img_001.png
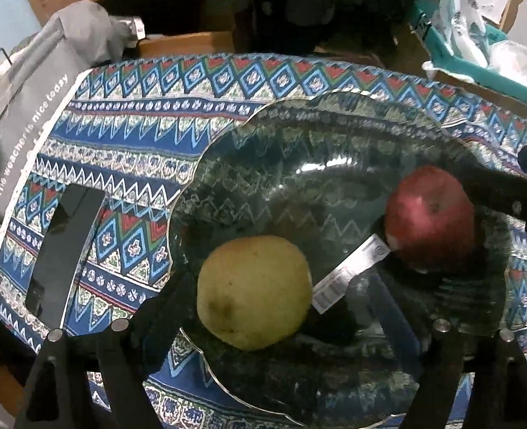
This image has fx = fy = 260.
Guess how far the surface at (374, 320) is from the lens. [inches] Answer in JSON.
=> {"result_in": 6.5}
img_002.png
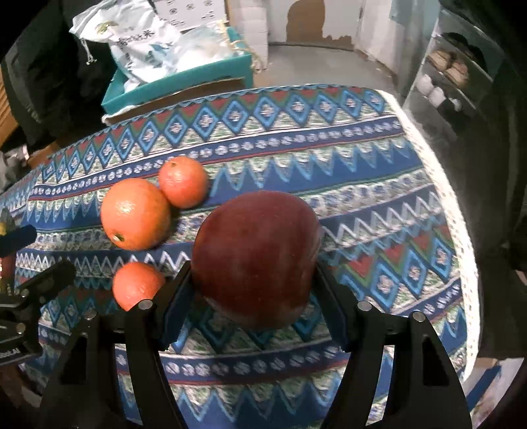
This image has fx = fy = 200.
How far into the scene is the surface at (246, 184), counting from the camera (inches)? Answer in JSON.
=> {"result_in": 7.6}
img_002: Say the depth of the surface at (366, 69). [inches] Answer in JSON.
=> {"result_in": 38.0}
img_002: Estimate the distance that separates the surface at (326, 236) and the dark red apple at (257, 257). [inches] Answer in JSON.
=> {"result_in": 4.1}
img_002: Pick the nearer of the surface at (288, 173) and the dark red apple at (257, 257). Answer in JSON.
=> {"result": "dark red apple at (257, 257)"}
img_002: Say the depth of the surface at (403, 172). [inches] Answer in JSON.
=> {"result_in": 6.6}
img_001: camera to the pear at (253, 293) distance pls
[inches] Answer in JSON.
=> {"result_in": 5.1}
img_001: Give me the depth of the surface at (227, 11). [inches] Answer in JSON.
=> {"result_in": 15.7}
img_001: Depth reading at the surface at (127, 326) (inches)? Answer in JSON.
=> {"result_in": 2.8}
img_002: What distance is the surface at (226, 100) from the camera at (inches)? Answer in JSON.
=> {"result_in": 8.4}
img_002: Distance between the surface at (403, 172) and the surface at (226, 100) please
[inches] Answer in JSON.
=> {"result_in": 8.4}
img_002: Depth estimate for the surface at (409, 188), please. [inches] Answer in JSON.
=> {"result_in": 6.3}
